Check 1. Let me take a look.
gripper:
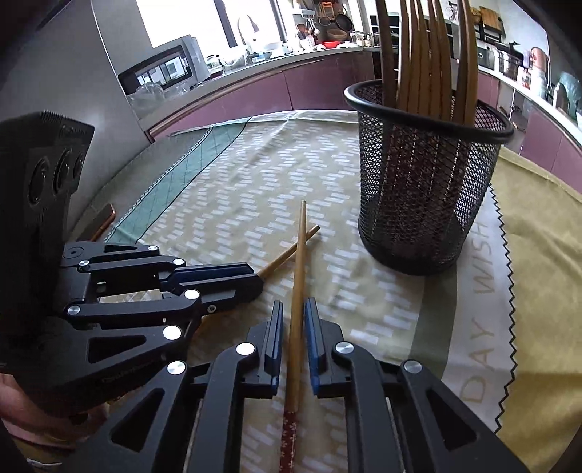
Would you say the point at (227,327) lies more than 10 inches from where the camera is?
no

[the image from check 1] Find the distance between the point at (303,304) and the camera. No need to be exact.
5 inches

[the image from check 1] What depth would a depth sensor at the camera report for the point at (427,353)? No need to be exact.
4 inches

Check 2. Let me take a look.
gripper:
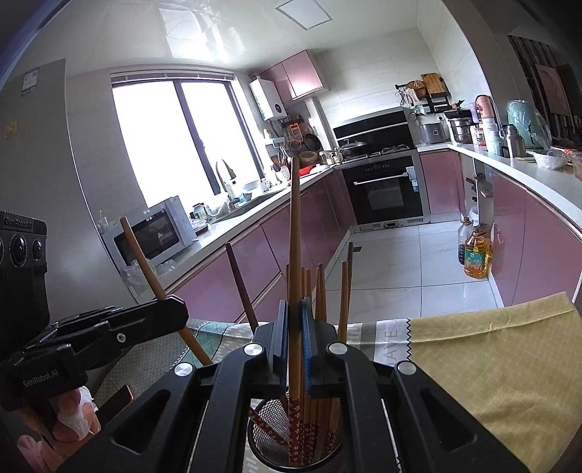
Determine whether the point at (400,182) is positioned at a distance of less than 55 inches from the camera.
no

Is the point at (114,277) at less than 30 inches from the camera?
yes

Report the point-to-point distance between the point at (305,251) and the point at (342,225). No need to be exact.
36 inches

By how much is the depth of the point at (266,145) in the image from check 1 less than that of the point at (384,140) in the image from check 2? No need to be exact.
73 inches

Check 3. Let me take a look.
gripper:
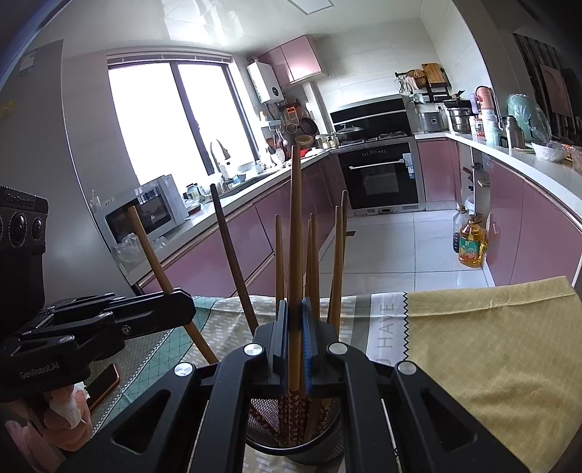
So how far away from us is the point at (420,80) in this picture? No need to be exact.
63 inches

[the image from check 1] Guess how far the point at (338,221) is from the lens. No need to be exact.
7 inches

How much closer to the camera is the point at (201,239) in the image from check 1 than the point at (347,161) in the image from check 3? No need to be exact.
76 inches

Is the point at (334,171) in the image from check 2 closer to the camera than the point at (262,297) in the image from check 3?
no

